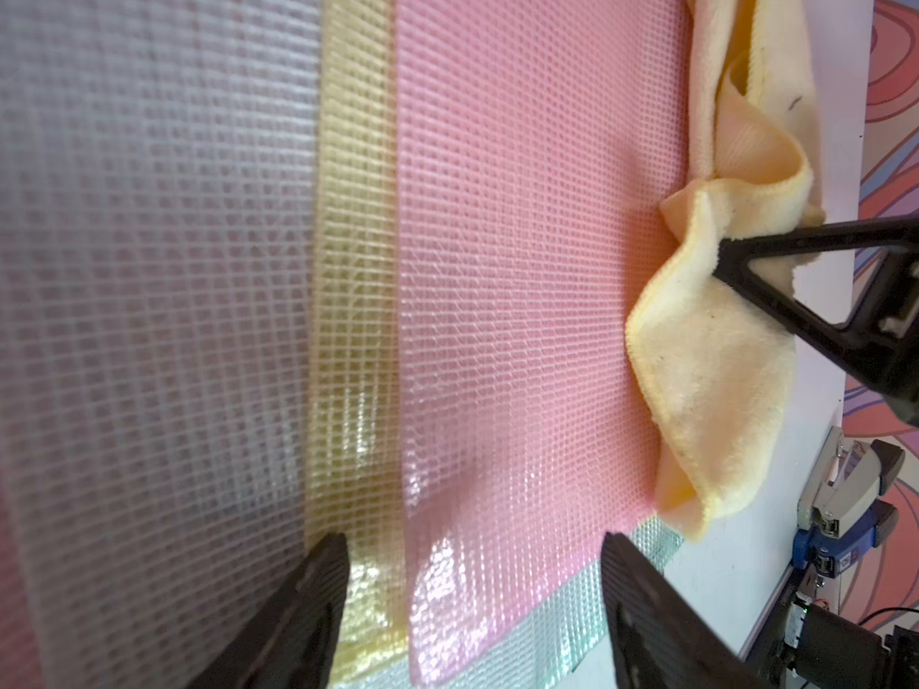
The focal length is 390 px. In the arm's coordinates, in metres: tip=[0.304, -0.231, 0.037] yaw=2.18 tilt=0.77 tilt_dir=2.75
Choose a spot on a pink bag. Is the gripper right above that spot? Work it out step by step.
Pink bag: pixel (513, 296)
Spot straight below the gripper: (426, 522)
Error right in the image ≈ 0.027 m
Error up in the image ≈ 0.060 m
Image right, in the arm's axes = (cos(yaw), sin(yaw)) = (cos(2.18), sin(2.18)) = (-0.572, 0.820)
Image up, in the arm's axes = (-sin(yaw), cos(yaw)) = (-0.820, -0.572)
Move = error right * image right + error up * image up = 0.027 * (-0.572, 0.820) + 0.060 * (-0.820, -0.572) = (-0.065, -0.012) m
New position = tip + move = (0.304, -0.231) + (-0.065, -0.012) = (0.239, -0.243) m
Length of the move = sqrt((-0.065)^2 + (-0.012)^2) = 0.066 m
Lined up (within 0.02 m)? 0.066 >= 0.02, so no
